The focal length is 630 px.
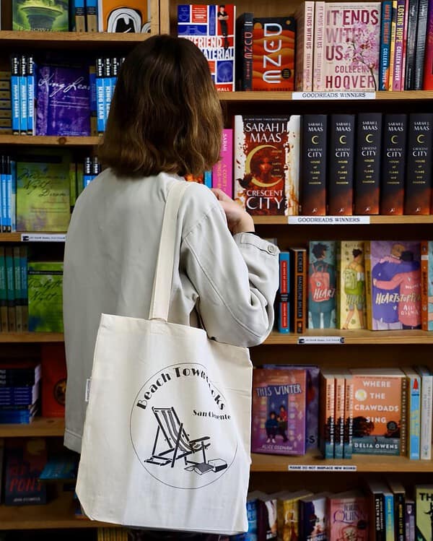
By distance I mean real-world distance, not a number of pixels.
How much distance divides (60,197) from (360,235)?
1093 mm

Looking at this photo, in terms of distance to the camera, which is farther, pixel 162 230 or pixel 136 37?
pixel 136 37

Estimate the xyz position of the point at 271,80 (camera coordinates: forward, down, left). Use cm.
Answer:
(206, -62, -18)

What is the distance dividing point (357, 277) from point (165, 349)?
1.19 metres

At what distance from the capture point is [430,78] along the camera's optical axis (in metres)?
2.01

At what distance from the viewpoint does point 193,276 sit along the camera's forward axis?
1.16 metres

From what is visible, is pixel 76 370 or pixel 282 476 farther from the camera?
pixel 282 476

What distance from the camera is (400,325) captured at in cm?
215

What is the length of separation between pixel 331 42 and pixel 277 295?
84 cm

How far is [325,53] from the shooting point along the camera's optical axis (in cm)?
201

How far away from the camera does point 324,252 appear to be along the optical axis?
2.15 m

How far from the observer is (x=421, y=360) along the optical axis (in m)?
2.40

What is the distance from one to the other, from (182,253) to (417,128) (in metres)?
1.20

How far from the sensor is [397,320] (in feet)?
7.04

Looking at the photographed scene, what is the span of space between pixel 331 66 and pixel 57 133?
2.99ft

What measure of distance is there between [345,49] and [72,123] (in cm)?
91

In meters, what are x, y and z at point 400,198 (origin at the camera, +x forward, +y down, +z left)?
(2.05, -0.24, -0.60)

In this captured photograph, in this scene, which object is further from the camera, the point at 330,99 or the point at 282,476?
the point at 282,476

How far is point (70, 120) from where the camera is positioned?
2.03m

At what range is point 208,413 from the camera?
1146 millimetres

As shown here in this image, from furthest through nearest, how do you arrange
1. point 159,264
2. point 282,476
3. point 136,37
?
1. point 282,476
2. point 136,37
3. point 159,264

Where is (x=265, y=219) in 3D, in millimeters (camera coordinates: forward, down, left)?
(2029, -166, -158)

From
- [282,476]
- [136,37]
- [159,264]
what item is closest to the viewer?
[159,264]
